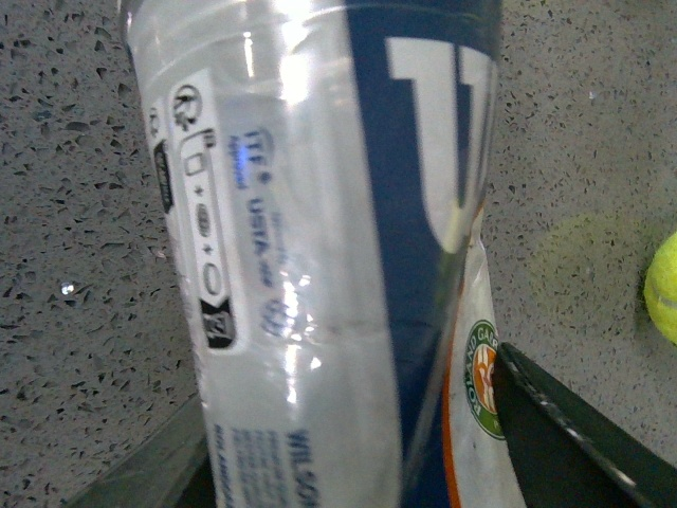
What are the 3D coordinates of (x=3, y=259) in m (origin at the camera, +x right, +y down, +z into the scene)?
(-0.081, 0.000, 0.101)

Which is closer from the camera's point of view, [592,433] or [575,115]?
[592,433]

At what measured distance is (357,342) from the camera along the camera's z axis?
6.2cm

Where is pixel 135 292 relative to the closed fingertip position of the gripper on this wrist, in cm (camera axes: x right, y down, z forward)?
(-6.2, -1.4, 1.1)

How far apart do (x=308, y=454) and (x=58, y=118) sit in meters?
0.10

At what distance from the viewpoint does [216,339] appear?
0.06 metres

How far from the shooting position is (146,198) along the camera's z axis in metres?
0.11

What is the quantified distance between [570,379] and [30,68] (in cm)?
21.3

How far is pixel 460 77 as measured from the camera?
0.212 feet

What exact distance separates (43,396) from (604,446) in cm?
12.3

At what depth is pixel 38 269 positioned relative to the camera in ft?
0.34

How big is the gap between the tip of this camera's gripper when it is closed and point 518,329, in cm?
9.0

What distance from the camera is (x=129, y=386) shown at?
11.2 cm

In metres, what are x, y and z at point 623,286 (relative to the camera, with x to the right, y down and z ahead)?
(0.127, 0.012, 0.186)

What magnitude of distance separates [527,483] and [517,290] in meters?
0.09

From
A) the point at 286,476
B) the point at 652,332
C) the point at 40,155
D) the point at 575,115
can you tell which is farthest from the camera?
the point at 652,332

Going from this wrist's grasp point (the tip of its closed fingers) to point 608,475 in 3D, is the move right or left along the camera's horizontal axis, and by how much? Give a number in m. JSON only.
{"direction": "right", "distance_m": 0.033}

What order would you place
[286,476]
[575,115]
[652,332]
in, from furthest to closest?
[652,332]
[575,115]
[286,476]

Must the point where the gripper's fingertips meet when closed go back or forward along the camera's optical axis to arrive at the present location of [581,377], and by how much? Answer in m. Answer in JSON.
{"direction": "forward", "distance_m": 0.079}

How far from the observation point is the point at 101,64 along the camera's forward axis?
0.11 meters

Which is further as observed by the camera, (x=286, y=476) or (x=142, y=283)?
(x=142, y=283)

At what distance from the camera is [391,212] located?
6.2cm

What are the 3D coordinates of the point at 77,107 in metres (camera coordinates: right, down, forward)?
(-0.066, -0.038, 0.105)

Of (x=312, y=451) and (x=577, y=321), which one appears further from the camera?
(x=577, y=321)

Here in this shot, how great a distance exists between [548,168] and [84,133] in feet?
0.53

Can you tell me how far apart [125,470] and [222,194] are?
0.141 ft

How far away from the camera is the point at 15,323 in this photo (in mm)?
102
